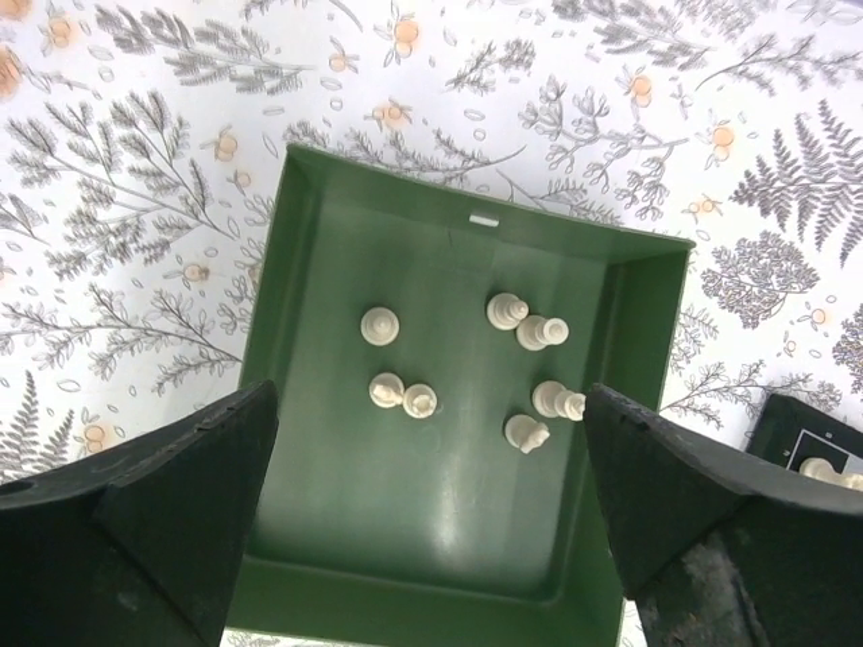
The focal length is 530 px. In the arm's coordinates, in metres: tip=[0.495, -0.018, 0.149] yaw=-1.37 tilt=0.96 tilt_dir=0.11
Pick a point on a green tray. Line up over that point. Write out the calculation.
Green tray: pixel (406, 531)
Going straight down, the gripper lands at: (397, 386)
Offset right in the picture ≈ 0.007 m
Offset up in the picture ≈ -0.077 m
Picture right, in the arm's axes = (cos(yaw), sin(yaw)) = (cos(-1.37), sin(-1.37)) = (0.199, -0.980)
Picture up, in the arm's axes = (-sin(yaw), cos(yaw)) = (0.980, 0.199)
Move = offset right × picture right + offset up × picture up = 0.007 × (0.199, -0.980) + (-0.077) × (0.980, 0.199) = (-0.074, -0.022) m
Goal = tip + move = (0.495, -0.018) + (-0.074, -0.022) = (0.421, -0.040) m
Distance to move = √((-0.074)² + (-0.022)²) = 0.077 m
Lined up to begin with (within 0.02 m)? 0.077 ≥ 0.02, so no
